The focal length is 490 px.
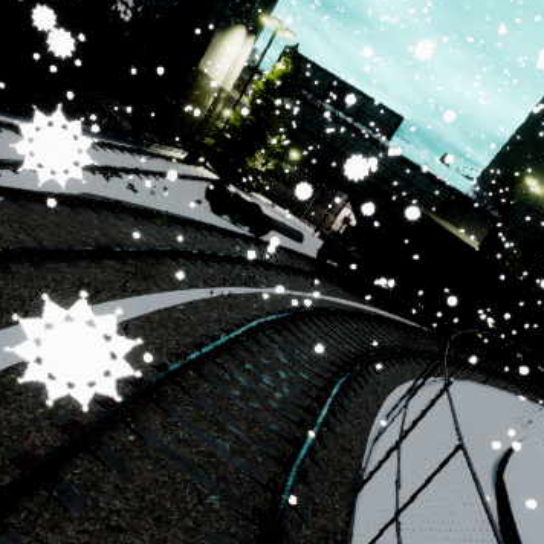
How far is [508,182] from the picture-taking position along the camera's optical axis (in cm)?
5119

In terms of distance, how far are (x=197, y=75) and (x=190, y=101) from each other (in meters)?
1.73

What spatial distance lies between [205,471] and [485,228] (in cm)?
3616

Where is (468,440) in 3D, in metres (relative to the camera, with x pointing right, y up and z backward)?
(5.39, -4.72, -13.73)

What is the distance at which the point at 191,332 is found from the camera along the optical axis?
8.50 m

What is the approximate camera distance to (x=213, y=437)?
6.04 m

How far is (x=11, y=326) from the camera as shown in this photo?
19.2 ft

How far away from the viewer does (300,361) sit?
34.0 feet

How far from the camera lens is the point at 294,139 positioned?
38.2m

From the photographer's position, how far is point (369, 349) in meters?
14.4

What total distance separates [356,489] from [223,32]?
29.2 metres

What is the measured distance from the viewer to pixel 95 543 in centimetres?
373

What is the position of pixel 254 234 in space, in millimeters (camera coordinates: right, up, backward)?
(-840, 1573, -21626)

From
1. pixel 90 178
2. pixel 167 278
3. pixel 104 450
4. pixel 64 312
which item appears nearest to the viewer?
pixel 64 312

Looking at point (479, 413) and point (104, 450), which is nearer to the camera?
point (104, 450)

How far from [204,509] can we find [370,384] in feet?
25.5

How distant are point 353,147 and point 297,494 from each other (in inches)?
1356

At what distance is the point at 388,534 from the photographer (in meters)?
6.68

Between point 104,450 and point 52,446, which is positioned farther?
point 104,450

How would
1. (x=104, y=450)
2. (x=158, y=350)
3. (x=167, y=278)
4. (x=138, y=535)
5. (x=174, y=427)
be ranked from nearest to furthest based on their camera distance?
(x=138, y=535) < (x=104, y=450) < (x=174, y=427) < (x=158, y=350) < (x=167, y=278)

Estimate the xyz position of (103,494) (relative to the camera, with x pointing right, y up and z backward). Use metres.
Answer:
(-1.55, -2.05, -4.22)

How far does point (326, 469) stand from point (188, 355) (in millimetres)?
2657
